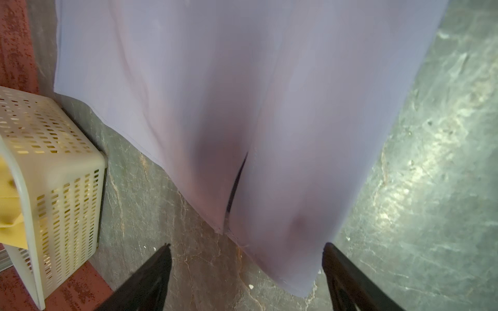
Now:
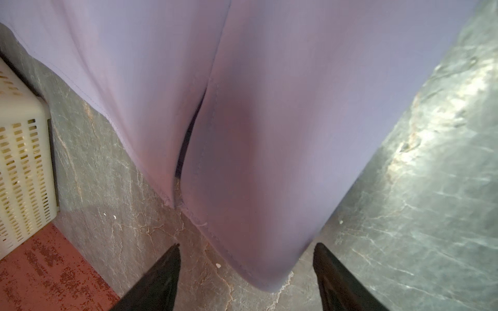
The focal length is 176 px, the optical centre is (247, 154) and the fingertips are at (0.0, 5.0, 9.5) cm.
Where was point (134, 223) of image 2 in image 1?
[173, 253]
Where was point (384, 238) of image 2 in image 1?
[382, 249]
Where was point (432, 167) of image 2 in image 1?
[402, 196]
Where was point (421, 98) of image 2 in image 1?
[385, 153]
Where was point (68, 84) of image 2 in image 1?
[131, 143]
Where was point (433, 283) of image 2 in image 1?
[423, 283]
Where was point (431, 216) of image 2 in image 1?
[409, 230]
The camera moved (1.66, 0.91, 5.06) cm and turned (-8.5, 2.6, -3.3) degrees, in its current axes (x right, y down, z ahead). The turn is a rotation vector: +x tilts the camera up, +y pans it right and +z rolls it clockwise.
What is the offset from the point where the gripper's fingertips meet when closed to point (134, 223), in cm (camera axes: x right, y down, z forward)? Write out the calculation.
Match in image 1: (173, 253)
Lens distortion: small
Without the rotation = (173, 253) rotated by (8.5, -2.6, 3.3) degrees = (164, 218)
Parallax in x = 164 - 134 = 30 px
Pixels from centre = 164 - 247 = -83 px
Depth = (focal length * move right - pixels from centre * move ahead) / parallax = (176 * 1.66 - (-83) * 5.06) / 30 = (292.16 - (-419.98)) / 30 = 712.14 / 30 = 23.7 cm
Right of the camera ~ -15.3 cm
Down from the camera ~ 8.8 cm
Offset = (right, down, depth) - fingertips = (-15.3, 8.8, 23.7) - (0.0, 5.0, 9.5) = (-15.3, 3.8, 14.2) cm
Is that point where the fingertips would close? no
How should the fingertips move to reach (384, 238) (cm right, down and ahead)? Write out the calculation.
Match in image 1: (382, 249)
Lens distortion: small
Without the rotation = (382, 249) rotated by (8.5, -2.6, 3.3) degrees = (357, 222)
Parallax in x = 357 - 384 = -27 px
Pixels from centre = 357 - 247 = 110 px
Depth = (focal length * move right - pixels from centre * move ahead) / parallax = (176 * 1.66 - 110 * 5.06) / (-27) = (292.16 - 556.6) / (-27) = -264.44 / (-27) = 9.8 cm
Right of the camera ~ 7.7 cm
Down from the camera ~ 4.4 cm
Offset = (right, down, depth) - fingertips = (7.7, 4.4, 9.8) - (0.0, 5.0, 9.5) = (7.7, -0.6, 0.3) cm
Is that point where the fingertips would close? no
